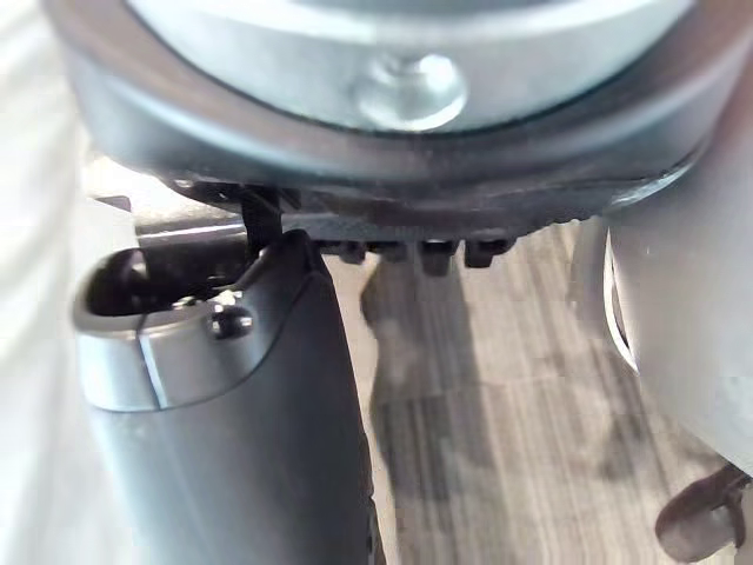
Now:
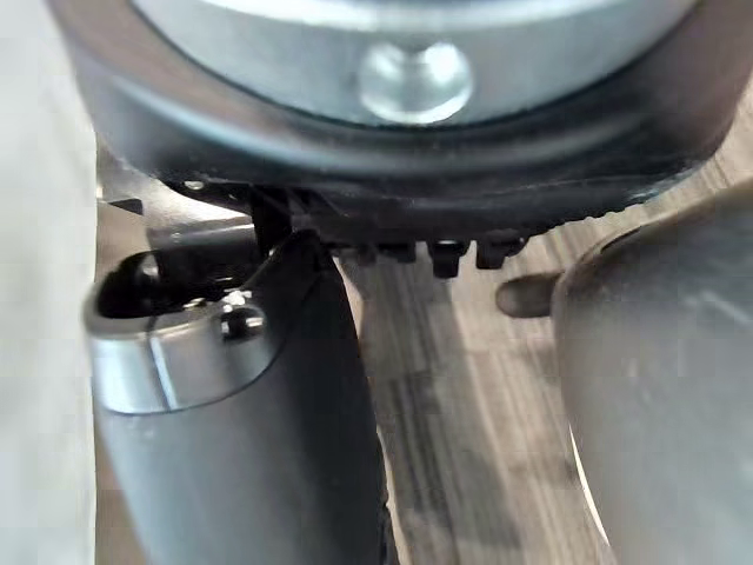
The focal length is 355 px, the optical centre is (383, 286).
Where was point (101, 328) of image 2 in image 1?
on the gripper
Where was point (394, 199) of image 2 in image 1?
on the gripper
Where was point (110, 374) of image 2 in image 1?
on the gripper
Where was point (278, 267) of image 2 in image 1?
on the gripper
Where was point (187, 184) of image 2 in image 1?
on the gripper
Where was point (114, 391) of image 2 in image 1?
on the gripper
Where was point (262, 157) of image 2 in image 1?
on the gripper
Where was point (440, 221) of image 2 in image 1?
on the gripper
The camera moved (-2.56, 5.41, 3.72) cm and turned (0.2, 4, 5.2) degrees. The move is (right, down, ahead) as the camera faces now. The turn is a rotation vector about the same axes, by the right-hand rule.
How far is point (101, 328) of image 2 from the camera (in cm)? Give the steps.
Same point in image 1: it moves with the camera, so can't triangulate
Estimated depth ≈ 4.9 cm
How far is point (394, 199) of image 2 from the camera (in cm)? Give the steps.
Same point in image 1: it moves with the camera, so can't triangulate
Estimated depth ≈ 6.3 cm
